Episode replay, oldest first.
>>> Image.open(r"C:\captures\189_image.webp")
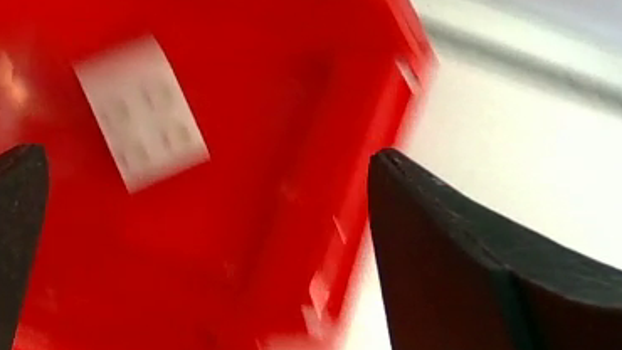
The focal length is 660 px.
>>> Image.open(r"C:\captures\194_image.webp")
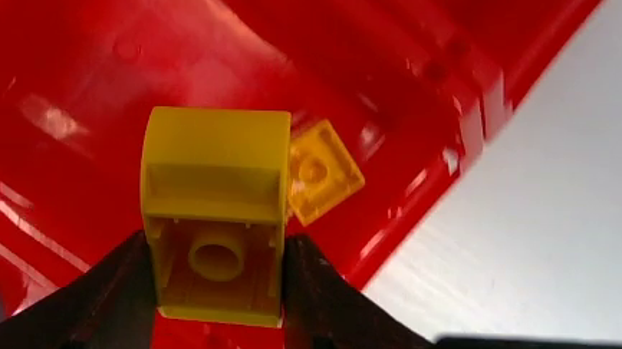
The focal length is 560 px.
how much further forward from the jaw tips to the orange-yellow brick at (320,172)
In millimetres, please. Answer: 67 millimetres
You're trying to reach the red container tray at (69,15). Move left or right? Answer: left
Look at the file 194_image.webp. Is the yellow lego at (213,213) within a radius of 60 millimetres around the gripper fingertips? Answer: yes
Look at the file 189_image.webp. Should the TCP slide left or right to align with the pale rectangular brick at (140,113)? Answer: left
